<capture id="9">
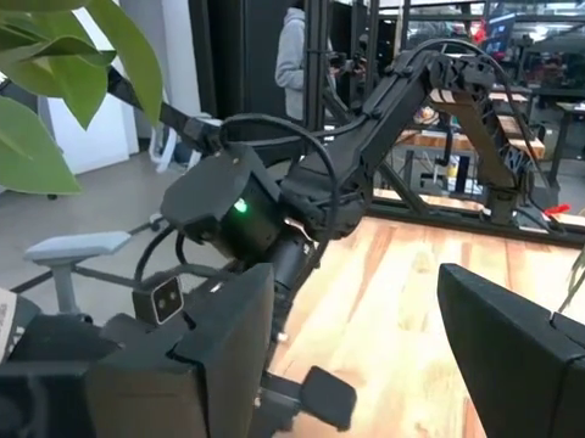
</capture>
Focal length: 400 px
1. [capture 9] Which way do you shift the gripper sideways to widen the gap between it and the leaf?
right
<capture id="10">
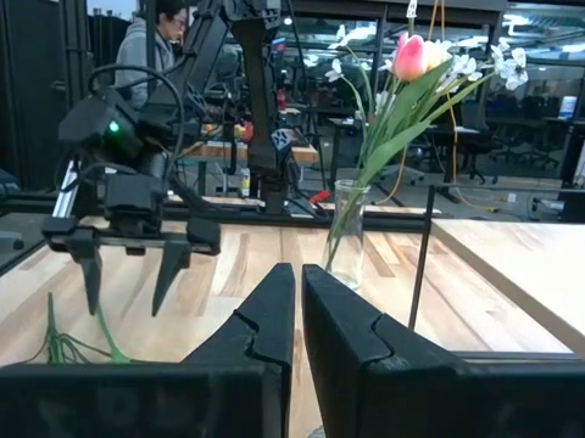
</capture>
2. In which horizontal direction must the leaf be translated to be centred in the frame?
left
